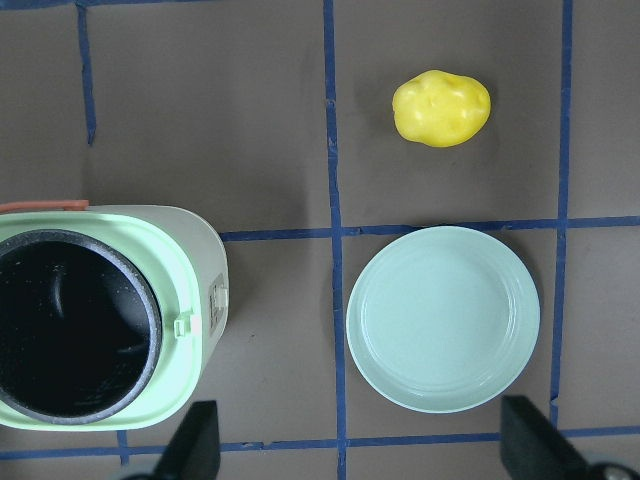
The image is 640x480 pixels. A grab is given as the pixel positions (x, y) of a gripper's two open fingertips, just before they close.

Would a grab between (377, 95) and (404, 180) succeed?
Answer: No

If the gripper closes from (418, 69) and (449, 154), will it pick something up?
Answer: Yes

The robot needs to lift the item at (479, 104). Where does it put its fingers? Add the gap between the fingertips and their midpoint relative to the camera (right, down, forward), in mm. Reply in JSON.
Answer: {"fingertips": [[428, 156], [445, 65]], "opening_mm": 89, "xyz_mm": [109, -124, 455]}

